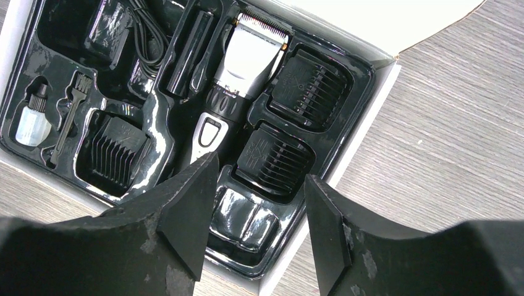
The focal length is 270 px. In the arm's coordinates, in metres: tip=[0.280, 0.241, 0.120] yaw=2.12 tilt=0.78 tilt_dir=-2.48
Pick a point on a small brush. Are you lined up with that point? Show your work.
Small brush: pixel (82, 81)
Going straight down, the gripper lands at: (267, 163)
Offset right in the image ~ -0.148 m
Offset up in the image ~ 0.063 m
Image right, in the arm's axes = (cos(yaw), sin(yaw)) = (cos(2.12), sin(2.12)) = (-0.522, 0.853)
Image up, in the arm's axes = (-sin(yaw), cos(yaw)) = (-0.853, -0.522)
Move = offset right * image right + offset up * image up = -0.148 * (-0.522, 0.853) + 0.063 * (-0.853, -0.522) = (0.024, -0.159) m
Goal = tip + move = (0.280, 0.241) + (0.024, -0.159) = (0.304, 0.082) m
Distance to move = sqrt(0.024**2 + (-0.159)**2) = 0.161 m
Lined up (within 0.02 m)? 0.161 >= 0.02, so no
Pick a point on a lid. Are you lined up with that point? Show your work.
Lid: pixel (392, 23)
Going straight down, the gripper lands at: (267, 163)
Offset right in the image ~ 0.078 m
Offset up in the image ~ 0.093 m
Image right, in the arm's axes = (cos(yaw), sin(yaw)) = (cos(2.12), sin(2.12)) = (-0.522, 0.853)
Image up, in the arm's axes = (-sin(yaw), cos(yaw)) = (-0.853, -0.522)
Move = offset right * image right + offset up * image up = 0.078 * (-0.522, 0.853) + 0.093 * (-0.853, -0.522) = (-0.120, 0.018) m
Goal = tip + move = (0.280, 0.241) + (-0.120, 0.018) = (0.160, 0.259) m
Distance to move = sqrt((-0.120)**2 + 0.018**2) = 0.121 m
Lined up (within 0.02 m)? 0.121 >= 0.02, so no
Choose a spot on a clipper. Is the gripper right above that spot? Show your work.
Clipper: pixel (257, 46)
Going straight down, the gripper lands at: (267, 163)
Offset right in the image ~ -0.010 m
Offset up in the image ~ 0.089 m
Image right, in the arm's axes = (cos(yaw), sin(yaw)) = (cos(2.12), sin(2.12)) = (-0.522, 0.853)
Image up, in the arm's axes = (-sin(yaw), cos(yaw)) = (-0.853, -0.522)
Move = offset right * image right + offset up * image up = -0.010 * (-0.522, 0.853) + 0.089 * (-0.853, -0.522) = (-0.071, -0.055) m
Goal = tip + move = (0.280, 0.241) + (-0.071, -0.055) = (0.209, 0.186) m
Distance to move = sqrt((-0.071)**2 + (-0.055)**2) = 0.090 m
Lined up (within 0.02 m)? 0.090 >= 0.02, so no
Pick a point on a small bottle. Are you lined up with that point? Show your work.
Small bottle: pixel (33, 129)
Going straight down, the gripper lands at: (267, 163)
Offset right in the image ~ -0.195 m
Offset up in the image ~ 0.024 m
Image right, in the arm's axes = (cos(yaw), sin(yaw)) = (cos(2.12), sin(2.12)) = (-0.522, 0.853)
Image up, in the arm's axes = (-sin(yaw), cos(yaw)) = (-0.853, -0.522)
Move = offset right * image right + offset up * image up = -0.195 * (-0.522, 0.853) + 0.024 * (-0.853, -0.522) = (0.081, -0.179) m
Goal = tip + move = (0.280, 0.241) + (0.081, -0.179) = (0.361, 0.062) m
Distance to move = sqrt(0.081**2 + (-0.179)**2) = 0.196 m
Lined up (within 0.02 m)? 0.196 >= 0.02, so no
